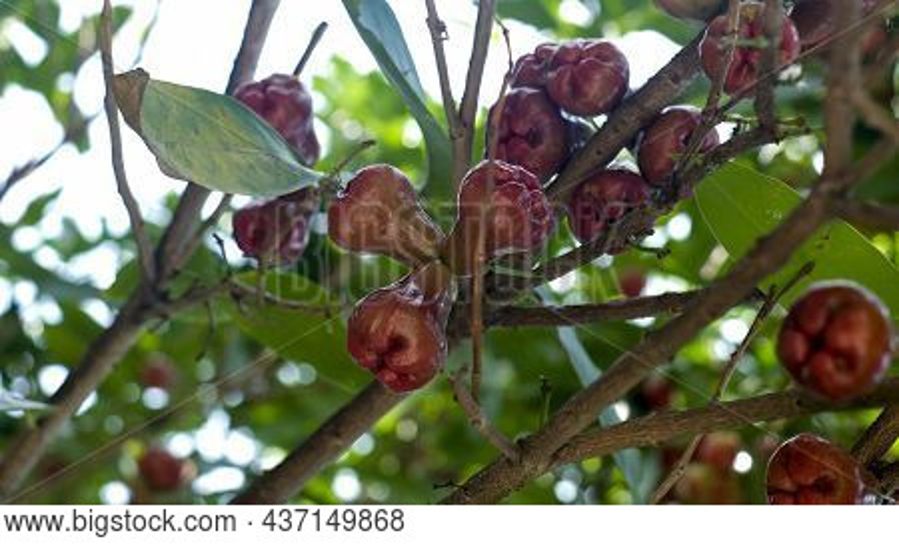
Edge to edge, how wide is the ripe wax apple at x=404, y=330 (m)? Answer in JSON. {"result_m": 0.043}
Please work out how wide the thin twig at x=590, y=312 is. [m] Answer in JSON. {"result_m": 0.007}
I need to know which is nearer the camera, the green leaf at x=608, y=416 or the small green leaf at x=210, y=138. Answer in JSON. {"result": "small green leaf"}
